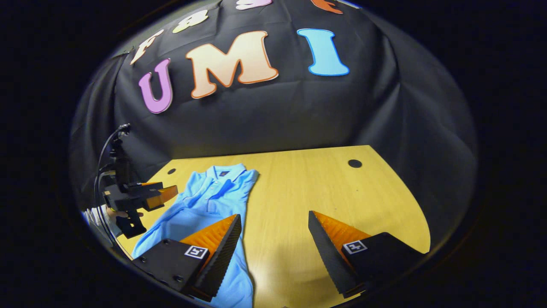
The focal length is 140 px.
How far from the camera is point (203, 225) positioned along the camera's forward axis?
0.276m

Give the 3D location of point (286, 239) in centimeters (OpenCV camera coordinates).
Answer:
(2.5, 19.1, 23.3)

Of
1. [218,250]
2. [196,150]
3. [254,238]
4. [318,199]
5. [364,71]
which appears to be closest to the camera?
[218,250]

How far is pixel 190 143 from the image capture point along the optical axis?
23.60 inches

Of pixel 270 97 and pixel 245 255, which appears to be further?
pixel 270 97

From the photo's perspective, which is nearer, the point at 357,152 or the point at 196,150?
the point at 357,152

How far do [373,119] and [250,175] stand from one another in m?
0.614

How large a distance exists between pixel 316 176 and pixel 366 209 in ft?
0.645

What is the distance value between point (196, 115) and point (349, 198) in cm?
67.0

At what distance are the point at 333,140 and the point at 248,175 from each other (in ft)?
1.282

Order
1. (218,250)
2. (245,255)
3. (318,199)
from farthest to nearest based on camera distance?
(318,199), (245,255), (218,250)

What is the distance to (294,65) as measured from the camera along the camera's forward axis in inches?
15.58

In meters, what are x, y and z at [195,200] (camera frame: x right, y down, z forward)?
(-0.247, 0.152, 0.357)

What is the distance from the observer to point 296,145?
1.897ft

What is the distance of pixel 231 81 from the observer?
432mm

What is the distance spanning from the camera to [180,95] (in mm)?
447

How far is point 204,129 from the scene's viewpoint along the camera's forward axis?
21.74 inches

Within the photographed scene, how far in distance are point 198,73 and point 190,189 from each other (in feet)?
1.731

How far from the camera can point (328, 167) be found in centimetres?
43.5

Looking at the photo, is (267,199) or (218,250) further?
(267,199)

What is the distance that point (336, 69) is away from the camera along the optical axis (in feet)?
1.266

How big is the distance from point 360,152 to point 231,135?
55.3cm

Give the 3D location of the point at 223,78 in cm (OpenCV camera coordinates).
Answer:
(-19.8, -34.9, 42.3)
